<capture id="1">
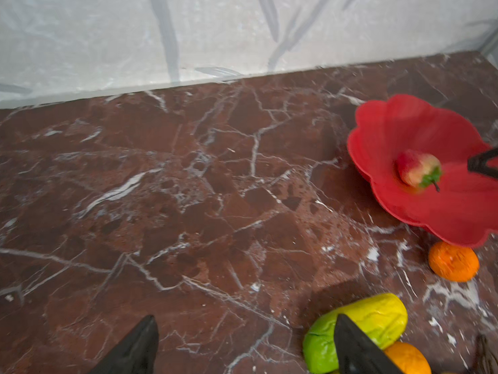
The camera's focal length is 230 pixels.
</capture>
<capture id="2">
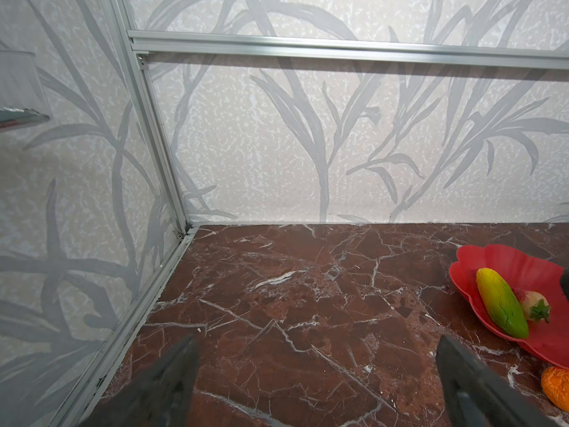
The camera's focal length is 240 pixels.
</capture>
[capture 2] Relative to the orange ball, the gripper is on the left.
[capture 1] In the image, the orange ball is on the right.
